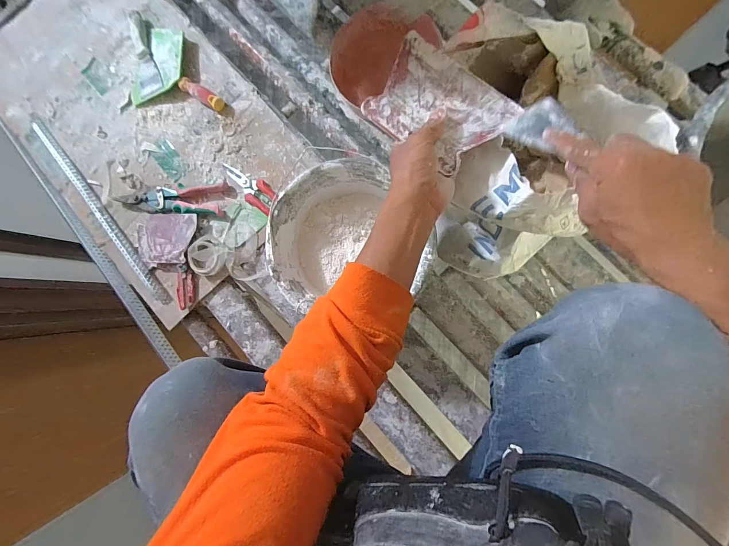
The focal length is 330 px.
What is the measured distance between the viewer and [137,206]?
673mm

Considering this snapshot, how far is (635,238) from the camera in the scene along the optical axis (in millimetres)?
263

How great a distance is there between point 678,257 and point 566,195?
122 millimetres

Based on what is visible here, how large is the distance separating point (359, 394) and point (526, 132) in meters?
0.320

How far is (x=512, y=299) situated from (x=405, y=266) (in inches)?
14.10

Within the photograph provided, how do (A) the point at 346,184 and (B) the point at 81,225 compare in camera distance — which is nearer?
(A) the point at 346,184

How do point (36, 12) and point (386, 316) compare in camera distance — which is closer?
point (386, 316)

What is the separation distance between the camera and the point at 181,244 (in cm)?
64.8

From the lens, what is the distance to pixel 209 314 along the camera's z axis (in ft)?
2.239

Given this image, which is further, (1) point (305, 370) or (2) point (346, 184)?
(2) point (346, 184)

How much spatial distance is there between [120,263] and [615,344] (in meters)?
0.834

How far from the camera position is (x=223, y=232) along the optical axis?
656 mm

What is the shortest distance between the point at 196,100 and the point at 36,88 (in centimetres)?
38.7

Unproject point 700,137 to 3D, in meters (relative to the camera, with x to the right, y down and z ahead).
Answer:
(0.388, -0.157, 0.379)

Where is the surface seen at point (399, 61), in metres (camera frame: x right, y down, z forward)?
(0.042, -0.258, 0.399)

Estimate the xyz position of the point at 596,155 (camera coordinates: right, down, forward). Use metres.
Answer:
(0.201, -0.102, 0.285)

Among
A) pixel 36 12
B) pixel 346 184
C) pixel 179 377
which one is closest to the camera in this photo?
pixel 179 377

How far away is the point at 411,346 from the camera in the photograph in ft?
2.000

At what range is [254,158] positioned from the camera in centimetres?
67.1

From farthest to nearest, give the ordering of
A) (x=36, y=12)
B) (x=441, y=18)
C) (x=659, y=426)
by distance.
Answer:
(x=36, y=12) → (x=441, y=18) → (x=659, y=426)

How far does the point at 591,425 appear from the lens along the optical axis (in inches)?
8.60

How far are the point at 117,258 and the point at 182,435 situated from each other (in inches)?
22.92

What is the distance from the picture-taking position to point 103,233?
68.6 centimetres
